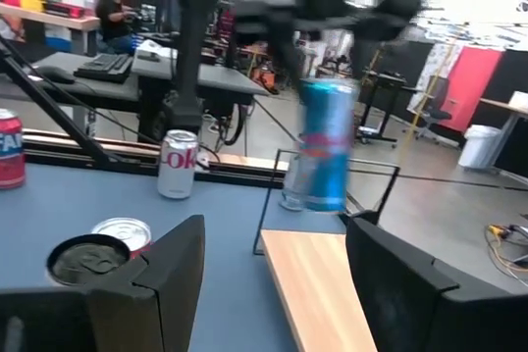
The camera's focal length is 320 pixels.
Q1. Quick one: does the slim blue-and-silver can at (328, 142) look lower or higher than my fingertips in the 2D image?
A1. higher

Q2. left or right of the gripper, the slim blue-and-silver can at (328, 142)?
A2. right

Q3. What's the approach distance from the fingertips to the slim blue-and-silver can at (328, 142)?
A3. 21.7 cm

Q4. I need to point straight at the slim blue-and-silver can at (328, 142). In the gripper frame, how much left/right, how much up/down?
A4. right by 6.9 cm, down by 2.3 cm

